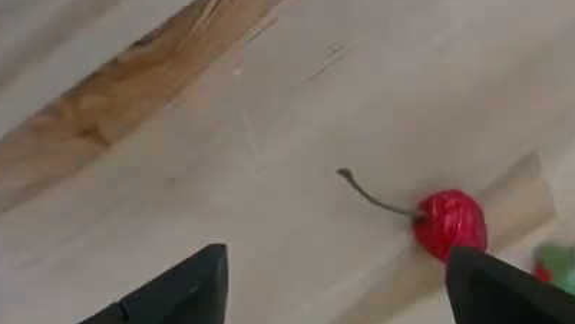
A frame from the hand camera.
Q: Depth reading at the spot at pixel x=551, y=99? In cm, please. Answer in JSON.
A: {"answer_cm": 14.4}
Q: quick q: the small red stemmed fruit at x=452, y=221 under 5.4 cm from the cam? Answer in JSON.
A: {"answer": false}
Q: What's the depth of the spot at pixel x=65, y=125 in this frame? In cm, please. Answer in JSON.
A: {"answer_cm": 10.7}
